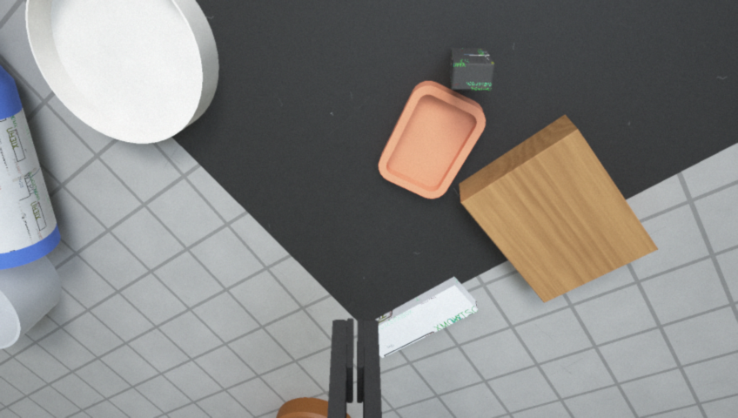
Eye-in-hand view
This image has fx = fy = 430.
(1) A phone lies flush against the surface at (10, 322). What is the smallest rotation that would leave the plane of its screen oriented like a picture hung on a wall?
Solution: 2 degrees
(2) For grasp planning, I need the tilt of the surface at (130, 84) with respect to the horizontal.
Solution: 0 degrees
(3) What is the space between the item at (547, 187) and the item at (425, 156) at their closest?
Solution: 0.9 cm
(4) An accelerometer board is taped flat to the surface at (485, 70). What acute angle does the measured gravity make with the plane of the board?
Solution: 88 degrees
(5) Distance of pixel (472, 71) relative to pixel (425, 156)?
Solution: 8.5 cm
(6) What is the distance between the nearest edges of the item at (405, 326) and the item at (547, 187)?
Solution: 5.2 cm
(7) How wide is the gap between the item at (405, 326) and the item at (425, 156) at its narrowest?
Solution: 8.2 cm
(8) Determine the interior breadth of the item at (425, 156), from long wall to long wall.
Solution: 4.1 cm
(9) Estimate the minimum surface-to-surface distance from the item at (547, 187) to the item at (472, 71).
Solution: 5.6 cm
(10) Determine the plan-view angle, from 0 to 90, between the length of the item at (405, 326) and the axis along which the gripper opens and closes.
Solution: 42 degrees
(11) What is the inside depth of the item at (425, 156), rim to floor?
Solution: 0.8 cm
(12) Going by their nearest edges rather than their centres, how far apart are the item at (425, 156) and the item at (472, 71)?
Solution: 1.0 cm
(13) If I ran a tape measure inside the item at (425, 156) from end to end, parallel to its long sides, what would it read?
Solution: 6.2 cm
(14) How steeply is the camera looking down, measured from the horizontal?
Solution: 60 degrees
